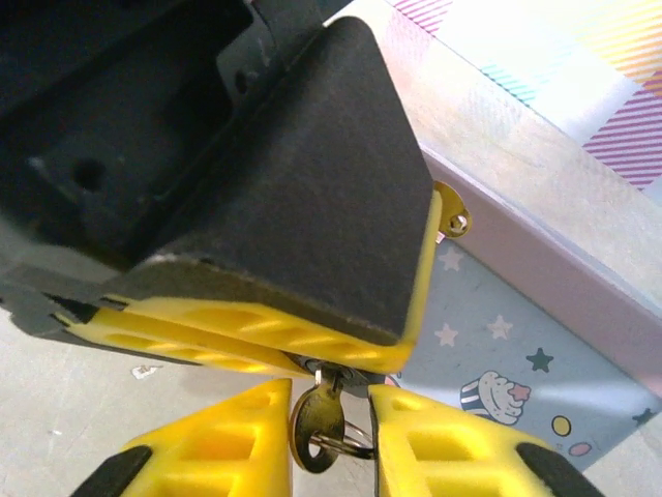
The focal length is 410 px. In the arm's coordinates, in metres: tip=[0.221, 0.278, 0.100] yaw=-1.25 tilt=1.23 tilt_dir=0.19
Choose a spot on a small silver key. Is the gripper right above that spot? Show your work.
Small silver key: at (316, 429)
Going straight down, the gripper lands at: (332, 403)
Offset right in the image: about -0.005 m
Offset up in the image: about -0.008 m
Image right, in the arm's axes = (cos(yaw), sin(yaw)) = (cos(-1.25), sin(-1.25)) = (0.315, -0.949)
Image up, in the arm's axes = (-sin(yaw), cos(yaw)) = (0.949, 0.315)
Move = offset right * image right + offset up * image up = -0.005 * (0.315, -0.949) + (-0.008) * (0.949, 0.315) = (-0.009, 0.002) m
Target = tip + move = (0.221, 0.278) + (-0.009, 0.002) = (0.212, 0.280) m
Distance to move = sqrt((-0.009)^2 + 0.002^2) = 0.009 m
Lined up (within 0.02 m)? 0.009 < 0.02, so yes
